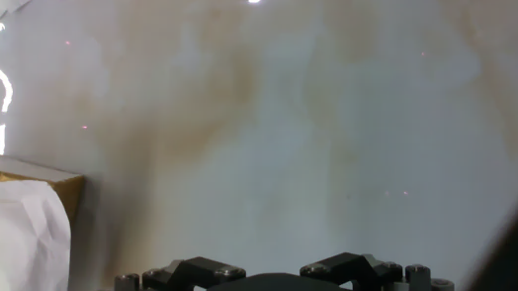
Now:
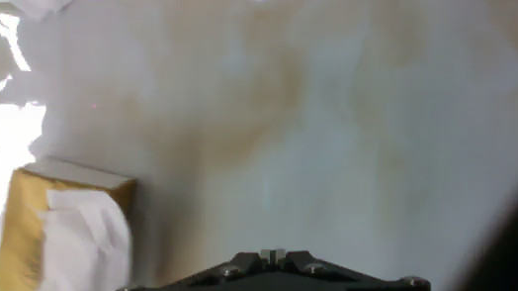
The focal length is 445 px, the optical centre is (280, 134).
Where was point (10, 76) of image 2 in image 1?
out of view
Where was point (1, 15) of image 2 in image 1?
out of view
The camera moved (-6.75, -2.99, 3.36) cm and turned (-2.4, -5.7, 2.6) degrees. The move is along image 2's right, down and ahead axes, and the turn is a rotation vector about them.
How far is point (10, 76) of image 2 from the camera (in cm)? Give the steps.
In image 1: out of view, so can't triangulate
Depth by eye ~ 41.6 cm
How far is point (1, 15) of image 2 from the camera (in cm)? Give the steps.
In image 1: out of view, so can't triangulate
Depth by eye ~ 41.5 cm
